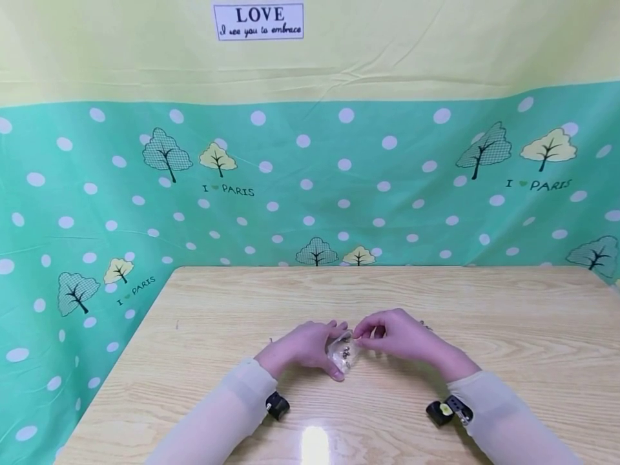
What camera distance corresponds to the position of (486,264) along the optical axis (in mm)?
759

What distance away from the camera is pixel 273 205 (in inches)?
25.81

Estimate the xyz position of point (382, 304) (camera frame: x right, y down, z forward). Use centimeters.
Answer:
(15.5, 17.2, 66.6)

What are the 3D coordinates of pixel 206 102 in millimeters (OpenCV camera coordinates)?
(-180, -250, 508)

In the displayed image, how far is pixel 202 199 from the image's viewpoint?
65.0 centimetres

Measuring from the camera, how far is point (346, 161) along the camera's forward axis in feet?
1.958

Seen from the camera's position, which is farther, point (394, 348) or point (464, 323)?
point (464, 323)

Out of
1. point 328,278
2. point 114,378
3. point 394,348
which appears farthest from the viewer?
point 328,278

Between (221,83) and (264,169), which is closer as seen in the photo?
(221,83)

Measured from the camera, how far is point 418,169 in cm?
60.1

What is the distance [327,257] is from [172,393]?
0.453m

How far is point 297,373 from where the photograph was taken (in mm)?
539

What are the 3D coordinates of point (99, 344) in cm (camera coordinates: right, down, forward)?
(-49.3, 29.2, 66.5)

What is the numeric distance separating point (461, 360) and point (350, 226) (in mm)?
358

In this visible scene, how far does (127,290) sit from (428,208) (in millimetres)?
742

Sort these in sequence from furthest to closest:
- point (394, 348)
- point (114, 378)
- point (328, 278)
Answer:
point (328, 278)
point (114, 378)
point (394, 348)

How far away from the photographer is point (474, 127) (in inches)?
21.74

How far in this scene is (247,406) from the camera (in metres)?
0.400

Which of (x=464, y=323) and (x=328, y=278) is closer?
(x=464, y=323)

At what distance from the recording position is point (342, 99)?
0.518 meters

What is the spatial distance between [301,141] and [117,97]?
0.350 meters

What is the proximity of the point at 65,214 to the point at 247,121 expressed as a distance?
1.360 ft

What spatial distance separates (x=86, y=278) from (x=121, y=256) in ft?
0.302
